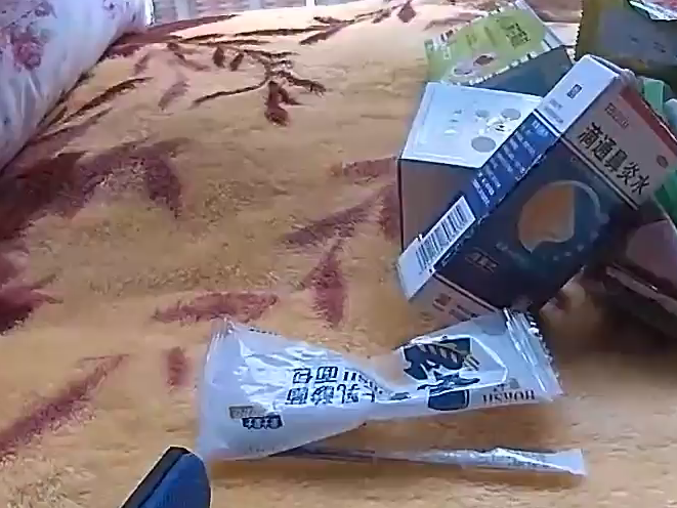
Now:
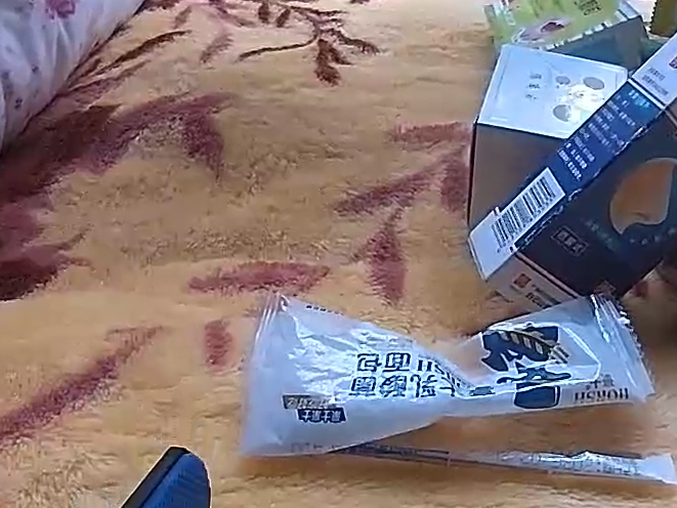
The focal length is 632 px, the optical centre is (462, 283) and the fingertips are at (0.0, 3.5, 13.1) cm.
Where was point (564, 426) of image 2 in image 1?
[479, 426]
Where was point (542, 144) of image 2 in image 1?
[459, 175]
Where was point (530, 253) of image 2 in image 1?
[447, 274]
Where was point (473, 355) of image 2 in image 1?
[397, 367]
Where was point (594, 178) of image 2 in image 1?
[500, 203]
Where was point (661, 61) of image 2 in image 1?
[560, 92]
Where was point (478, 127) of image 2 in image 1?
[403, 162]
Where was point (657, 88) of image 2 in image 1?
[554, 117]
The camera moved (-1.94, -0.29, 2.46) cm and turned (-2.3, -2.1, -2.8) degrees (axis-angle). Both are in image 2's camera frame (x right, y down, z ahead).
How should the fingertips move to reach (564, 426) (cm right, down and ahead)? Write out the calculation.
Same point in image 1: (479, 426)
Lens distortion: small
Corrected for the turn = (479, 426) rotated by (2.3, 2.1, 2.8) degrees = (496, 401)
Disparity in x = 496 - 564 = -68 px
Pixels from centre = 496 - 462 = 34 px
Depth = (focal length · move right - pixels from centre · move ahead) / disparity = (632 · (-1.94) - 34 · 2.46) / (-68) = (-1226.08 - 83.64) / (-68) = -1309.72 / (-68) = 19.3 cm
Right of the camera ≈ 3.2 cm
Down from the camera ≈ 4.5 cm
From the fingertips = (right, down, depth) - fingertips = (3.2, 4.5, 19.3) - (0.0, 3.5, 13.1) = (3.2, 1.0, 6.2) cm
Between the fingers? no
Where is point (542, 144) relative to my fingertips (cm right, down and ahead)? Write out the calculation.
Same point in image 1: (459, 175)
Lens distortion: small
Corrected for the turn = (459, 175) rotated by (2.3, 2.1, 2.8) degrees = (488, 149)
Disparity in x = 488 - 542 = -54 px
Pixels from centre = 488 - 462 = 26 px
Depth = (focal length · move right - pixels from centre · move ahead) / disparity = (632 · (-1.94) - 26 · 2.46) / (-54) = (-1226.08 - 63.96) / (-54) = -1290.04 / (-54) = 23.9 cm
Right of the camera = (x - centre x) · depth / focal length = (542 - 462) · 23.9 / 632 = 3.0 cm
Down from the camera = (y - centre y) · depth / focal length = (144 - 283) · 23.9 / 632 = -5.3 cm
From the fingertips = (right, down, depth) - fingertips = (3.0, -5.3, 23.9) - (0.0, 3.5, 13.1) = (3.0, -8.8, 10.8) cm
Between the fingers? no
